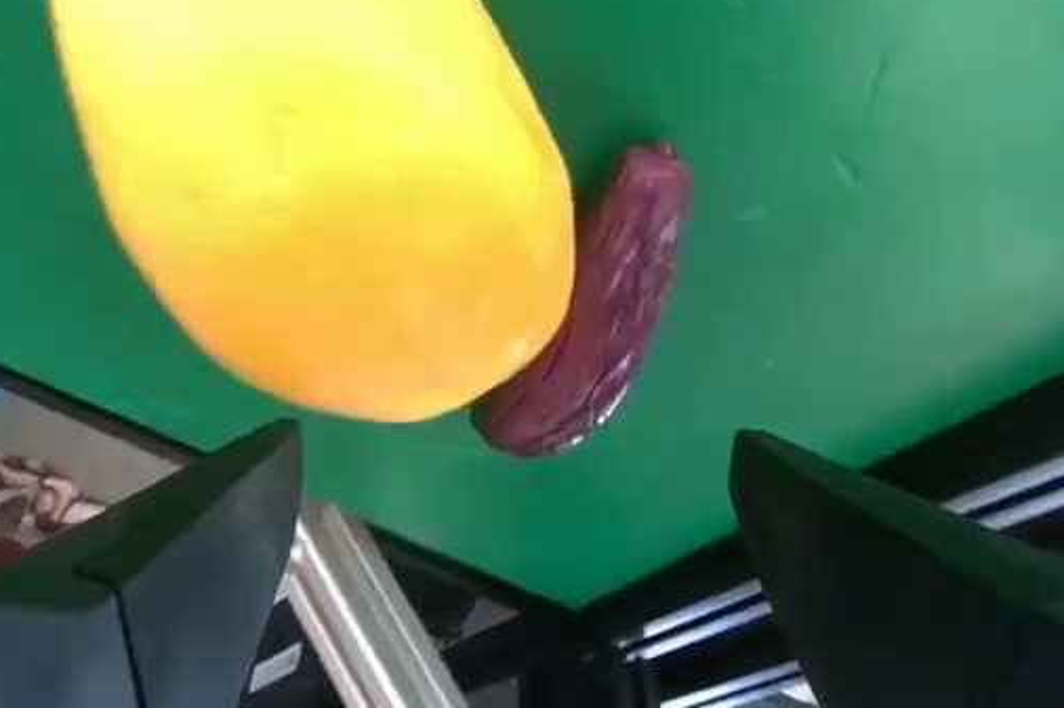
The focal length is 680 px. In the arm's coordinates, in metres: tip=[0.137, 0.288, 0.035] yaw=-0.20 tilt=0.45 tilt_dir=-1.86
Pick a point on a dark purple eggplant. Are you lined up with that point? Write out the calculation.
Dark purple eggplant: pixel (596, 309)
Where the gripper would land: (527, 416)
Offset right in the image ≈ 0.009 m
Offset up in the image ≈ 0.019 m
Image right, in the arm's axes = (cos(yaw), sin(yaw)) = (cos(-0.20), sin(-0.20)) = (0.980, -0.199)
Image up, in the arm's axes = (-sin(yaw), cos(yaw)) = (0.199, 0.980)
Move = offset right × image right + offset up × image up = 0.009 × (0.980, -0.199) + 0.019 × (0.199, 0.980) = (0.013, 0.017) m
Goal = tip + move = (0.137, 0.288) + (0.013, 0.017) = (0.150, 0.305) m
Length of the move = √(0.013² + 0.017²) = 0.021 m
Lined up (within 0.02 m)? 0.021 ≥ 0.02, so no
